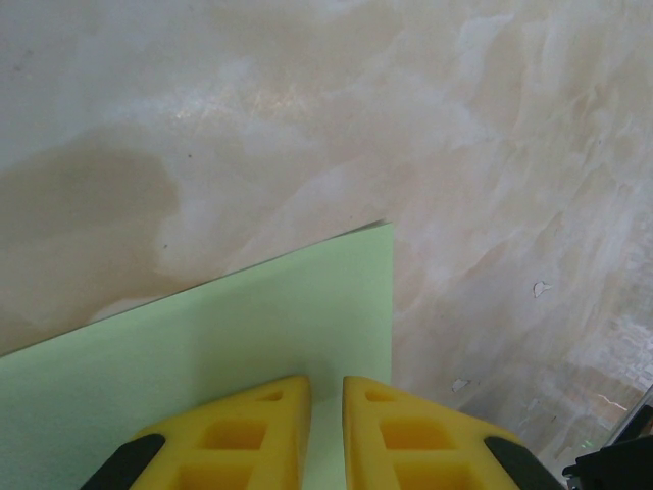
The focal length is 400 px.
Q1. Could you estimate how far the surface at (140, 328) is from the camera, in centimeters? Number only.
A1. 6.5

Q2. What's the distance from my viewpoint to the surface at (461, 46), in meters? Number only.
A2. 0.090

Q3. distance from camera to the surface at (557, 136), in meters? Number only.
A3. 0.129

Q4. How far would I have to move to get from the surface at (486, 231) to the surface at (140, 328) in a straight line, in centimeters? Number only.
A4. 9.8

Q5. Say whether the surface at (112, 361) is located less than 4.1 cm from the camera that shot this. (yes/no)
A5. no

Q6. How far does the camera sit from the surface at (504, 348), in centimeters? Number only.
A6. 15.3

